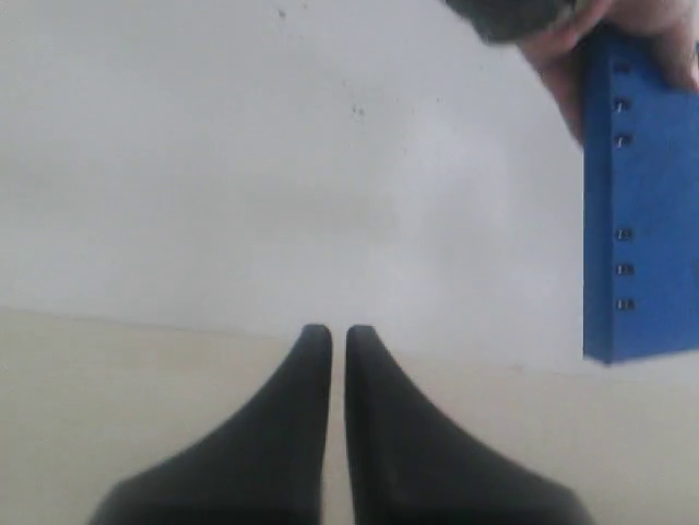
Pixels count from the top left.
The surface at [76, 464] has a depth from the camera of 44.2 cm.
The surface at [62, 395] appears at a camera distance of 52.9 cm.
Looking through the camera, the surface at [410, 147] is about 67.6 cm away.
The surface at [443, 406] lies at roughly 63.1 cm from the camera.
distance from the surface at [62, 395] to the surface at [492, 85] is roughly 58.4 cm
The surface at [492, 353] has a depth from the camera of 76.7 cm.
